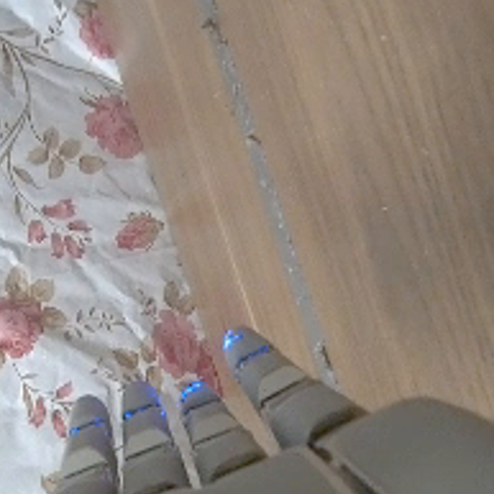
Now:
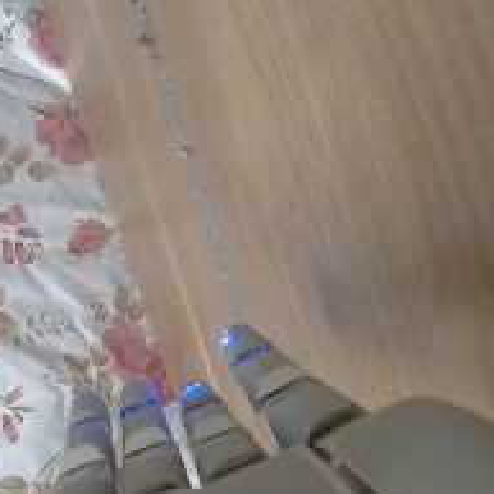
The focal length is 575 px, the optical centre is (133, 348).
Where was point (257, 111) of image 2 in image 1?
[340, 93]
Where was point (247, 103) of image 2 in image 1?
[328, 85]
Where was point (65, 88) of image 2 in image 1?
[116, 79]
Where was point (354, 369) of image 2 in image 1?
[445, 365]
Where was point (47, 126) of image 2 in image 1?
[97, 118]
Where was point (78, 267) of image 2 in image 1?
[128, 261]
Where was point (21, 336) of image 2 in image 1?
[71, 331]
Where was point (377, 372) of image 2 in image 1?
[474, 367]
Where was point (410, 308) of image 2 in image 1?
out of view
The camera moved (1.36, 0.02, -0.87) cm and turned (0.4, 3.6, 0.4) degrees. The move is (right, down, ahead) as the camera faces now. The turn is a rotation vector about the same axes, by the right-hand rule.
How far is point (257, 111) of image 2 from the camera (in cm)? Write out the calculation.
Same point in image 1: (340, 93)
Lens distortion: small, but non-square pixels can throw off triangulation
Depth ~ 22.2 cm
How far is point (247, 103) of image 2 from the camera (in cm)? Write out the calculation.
Same point in image 1: (328, 85)
Lens distortion: small, but non-square pixels can throw off triangulation
Depth ~ 22.7 cm
